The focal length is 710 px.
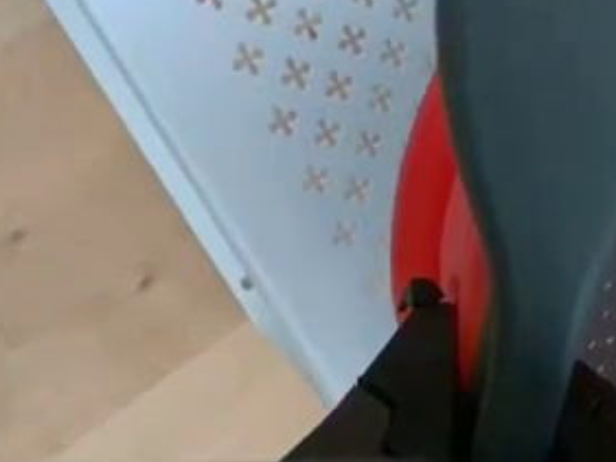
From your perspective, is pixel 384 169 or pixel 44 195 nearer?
pixel 384 169

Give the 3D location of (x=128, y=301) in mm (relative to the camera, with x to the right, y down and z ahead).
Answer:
(-71, 28, 297)

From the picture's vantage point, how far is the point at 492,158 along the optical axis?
62 millimetres

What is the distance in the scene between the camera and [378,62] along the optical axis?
16.6cm

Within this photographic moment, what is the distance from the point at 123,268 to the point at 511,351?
24.5 centimetres

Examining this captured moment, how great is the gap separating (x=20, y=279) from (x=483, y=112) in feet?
0.828

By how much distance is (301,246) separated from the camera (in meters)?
0.171

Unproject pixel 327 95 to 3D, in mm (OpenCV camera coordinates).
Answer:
(5, -32, 165)

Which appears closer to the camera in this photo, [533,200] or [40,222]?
[533,200]

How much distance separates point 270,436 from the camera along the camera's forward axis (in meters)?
0.336

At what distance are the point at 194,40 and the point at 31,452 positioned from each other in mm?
212

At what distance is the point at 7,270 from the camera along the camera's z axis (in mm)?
279

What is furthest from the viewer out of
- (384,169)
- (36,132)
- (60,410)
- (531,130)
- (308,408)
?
(308,408)

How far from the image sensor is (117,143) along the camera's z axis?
28.1cm

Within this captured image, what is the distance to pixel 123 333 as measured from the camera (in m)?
0.300

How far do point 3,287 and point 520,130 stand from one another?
256 mm

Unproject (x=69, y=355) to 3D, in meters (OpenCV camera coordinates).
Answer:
(-0.092, 0.049, 0.294)

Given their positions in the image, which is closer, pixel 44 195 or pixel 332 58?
pixel 332 58

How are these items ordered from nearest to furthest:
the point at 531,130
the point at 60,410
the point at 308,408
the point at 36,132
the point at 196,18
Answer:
the point at 531,130 → the point at 196,18 → the point at 36,132 → the point at 60,410 → the point at 308,408

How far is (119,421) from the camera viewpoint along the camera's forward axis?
30.8 cm

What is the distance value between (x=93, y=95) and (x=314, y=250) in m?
0.141

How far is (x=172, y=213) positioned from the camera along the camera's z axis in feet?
0.969

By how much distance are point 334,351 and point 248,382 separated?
153 millimetres
